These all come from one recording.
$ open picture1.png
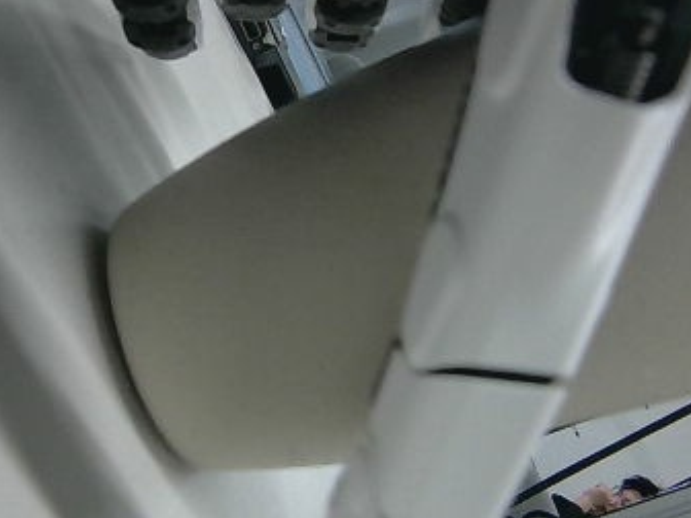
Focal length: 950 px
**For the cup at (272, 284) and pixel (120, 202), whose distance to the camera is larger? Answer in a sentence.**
Pixel (120, 202) sits farther back.

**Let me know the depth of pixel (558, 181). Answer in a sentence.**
It's 85 millimetres away.

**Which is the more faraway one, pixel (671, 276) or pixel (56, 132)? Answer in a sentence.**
Pixel (56, 132) is deeper.

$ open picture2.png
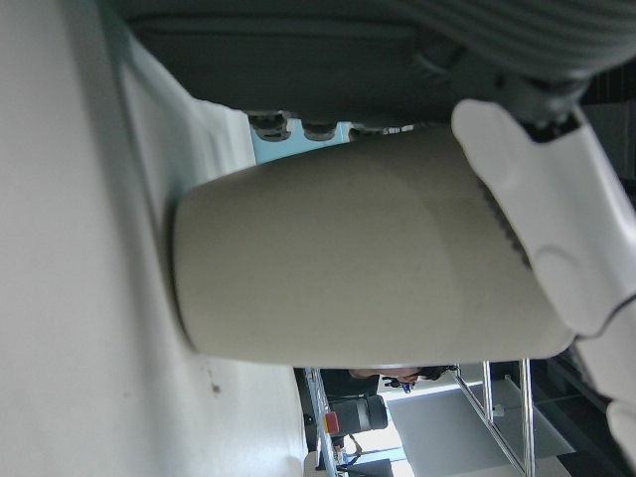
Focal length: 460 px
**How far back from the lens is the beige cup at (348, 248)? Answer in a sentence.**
It's about 109 millimetres away.

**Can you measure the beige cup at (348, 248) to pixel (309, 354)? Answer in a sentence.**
I get 34 millimetres.

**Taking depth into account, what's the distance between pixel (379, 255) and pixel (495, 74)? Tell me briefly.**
Roughly 48 millimetres.

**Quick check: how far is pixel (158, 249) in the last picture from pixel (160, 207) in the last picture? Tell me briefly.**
14 millimetres

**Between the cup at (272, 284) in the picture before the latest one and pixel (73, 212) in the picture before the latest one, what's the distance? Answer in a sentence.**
It comes to 52 millimetres.

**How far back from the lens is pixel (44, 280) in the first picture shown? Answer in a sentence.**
Pixel (44, 280) in the first picture shown sits about 148 millimetres away.

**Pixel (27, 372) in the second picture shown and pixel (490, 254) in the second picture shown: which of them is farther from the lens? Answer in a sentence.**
Pixel (490, 254) in the second picture shown, it's more distant.

